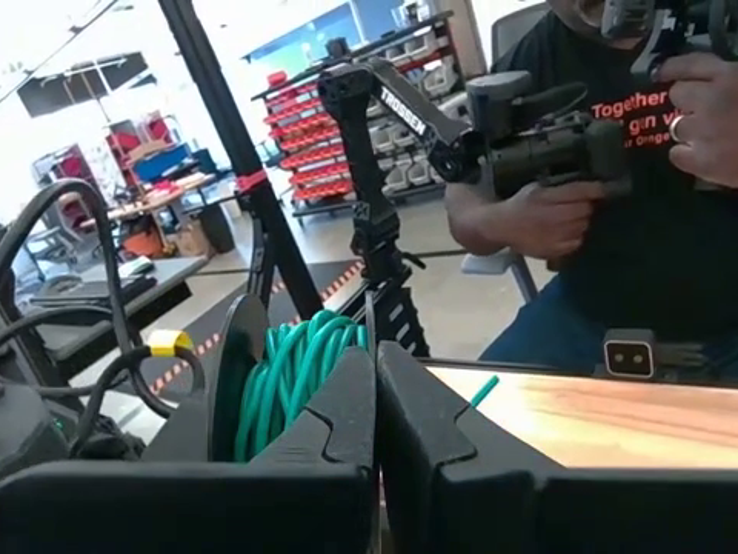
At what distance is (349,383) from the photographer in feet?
0.27

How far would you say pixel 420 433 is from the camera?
2.67 inches

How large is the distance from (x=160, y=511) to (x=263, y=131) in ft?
13.37

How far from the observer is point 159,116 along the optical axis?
15.822ft

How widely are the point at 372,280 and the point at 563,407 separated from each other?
1.523ft

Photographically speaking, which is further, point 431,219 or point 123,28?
point 123,28

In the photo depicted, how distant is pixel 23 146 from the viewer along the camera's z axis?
4476 millimetres

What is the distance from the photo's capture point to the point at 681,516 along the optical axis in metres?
0.04

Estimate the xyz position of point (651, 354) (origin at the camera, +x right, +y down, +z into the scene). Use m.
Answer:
(0.291, 0.080, 0.537)

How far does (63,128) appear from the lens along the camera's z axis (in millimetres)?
4595

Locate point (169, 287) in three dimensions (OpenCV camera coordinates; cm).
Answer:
(-39.4, 2.0, 95.5)

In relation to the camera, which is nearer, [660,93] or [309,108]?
[660,93]

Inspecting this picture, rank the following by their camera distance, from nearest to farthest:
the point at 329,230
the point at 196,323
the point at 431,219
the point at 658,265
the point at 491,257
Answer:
the point at 658,265, the point at 491,257, the point at 196,323, the point at 431,219, the point at 329,230

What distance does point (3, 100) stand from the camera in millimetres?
4333

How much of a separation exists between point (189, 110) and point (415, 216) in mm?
2764

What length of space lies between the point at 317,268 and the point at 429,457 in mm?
3164

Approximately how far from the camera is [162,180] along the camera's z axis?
4.53m
